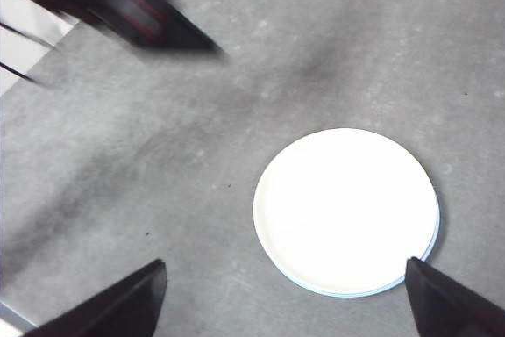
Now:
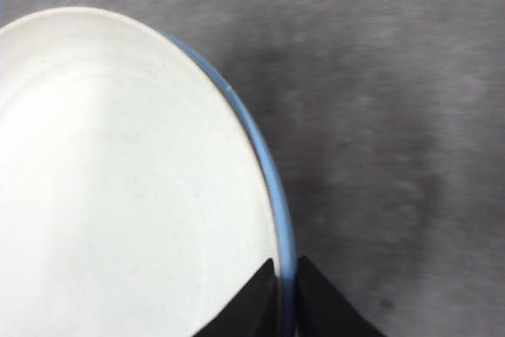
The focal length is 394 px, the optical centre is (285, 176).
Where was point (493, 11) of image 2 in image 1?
[464, 143]
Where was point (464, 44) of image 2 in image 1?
[449, 151]
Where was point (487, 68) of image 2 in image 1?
[455, 162]
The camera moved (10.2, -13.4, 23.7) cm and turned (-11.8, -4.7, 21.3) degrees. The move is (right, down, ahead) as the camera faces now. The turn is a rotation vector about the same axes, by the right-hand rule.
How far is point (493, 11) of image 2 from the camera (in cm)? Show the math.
Match in image 1: (464, 143)
Lens distortion: small
Without the rotation = (464, 143) rotated by (11.8, 4.7, -21.3) degrees = (473, -20)
Shift in y = -20 - 11 = -31 px
Pixels from centre = -20 - 176 = -196 px
Depth = (focal length * move down - pixels from centre * move ahead) / shift = (394 * (-13.4) - (-196) * 23.7) / (-31) = (-5279.6 - (-4645.2)) / (-31) = -634.4 / (-31) = 20.5 cm
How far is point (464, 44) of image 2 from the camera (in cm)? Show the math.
Match in image 1: (449, 151)
Lens distortion: small
Without the rotation = (449, 151) rotated by (11.8, 4.7, -21.3) degrees = (459, -4)
Shift in y = -4 - 44 = -48 px
Pixels from centre = -4 - 176 = -180 px
Depth = (focal length * move down - pixels from centre * move ahead) / shift = (394 * (-13.4) - (-180) * 23.7) / (-48) = (-5279.6 - (-4266)) / (-48) = -1013.6 / (-48) = 21.1 cm
